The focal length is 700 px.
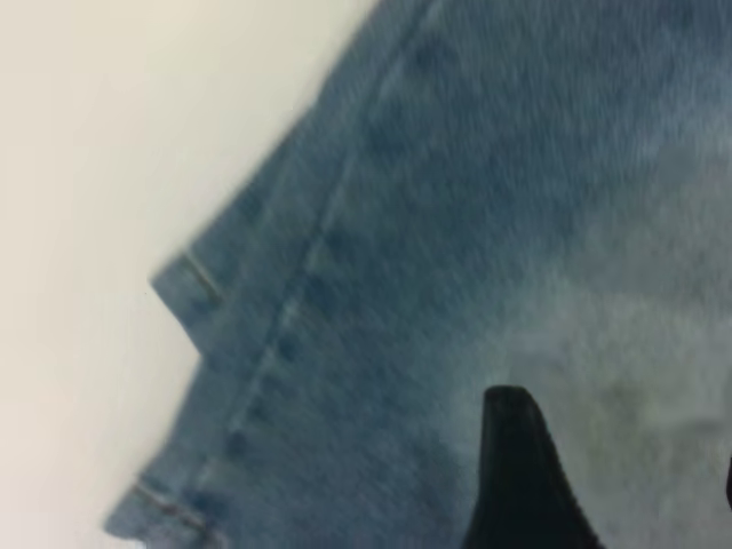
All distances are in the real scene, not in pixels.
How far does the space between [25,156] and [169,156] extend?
0.057 meters

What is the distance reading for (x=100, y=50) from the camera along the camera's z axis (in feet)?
0.735

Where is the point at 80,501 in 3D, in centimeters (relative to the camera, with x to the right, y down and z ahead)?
(-9.4, 7.0, 22.6)

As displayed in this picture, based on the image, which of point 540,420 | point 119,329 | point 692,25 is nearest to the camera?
point 540,420

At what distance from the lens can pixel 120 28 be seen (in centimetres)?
22.2

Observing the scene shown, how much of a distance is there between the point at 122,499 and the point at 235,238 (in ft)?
0.296

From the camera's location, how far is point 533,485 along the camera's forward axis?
9.2 centimetres

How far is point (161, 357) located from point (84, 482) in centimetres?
5.0

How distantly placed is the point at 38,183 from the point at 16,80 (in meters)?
0.037

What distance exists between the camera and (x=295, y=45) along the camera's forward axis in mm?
200

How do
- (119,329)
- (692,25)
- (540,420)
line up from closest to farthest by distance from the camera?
(540,420) → (692,25) → (119,329)

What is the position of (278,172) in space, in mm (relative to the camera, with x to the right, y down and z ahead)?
(-27, -32, 201)

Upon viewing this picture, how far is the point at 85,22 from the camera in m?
0.226

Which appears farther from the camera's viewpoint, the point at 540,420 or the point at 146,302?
the point at 146,302

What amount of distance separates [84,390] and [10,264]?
50 mm

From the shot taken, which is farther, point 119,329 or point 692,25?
point 119,329

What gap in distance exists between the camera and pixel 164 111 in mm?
214

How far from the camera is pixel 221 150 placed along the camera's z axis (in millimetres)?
207

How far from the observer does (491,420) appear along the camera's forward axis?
11.3 centimetres

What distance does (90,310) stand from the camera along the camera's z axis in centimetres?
22.3

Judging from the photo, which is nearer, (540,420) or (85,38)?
(540,420)

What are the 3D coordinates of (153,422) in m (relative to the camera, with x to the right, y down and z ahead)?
(-0.068, 0.043, 0.217)
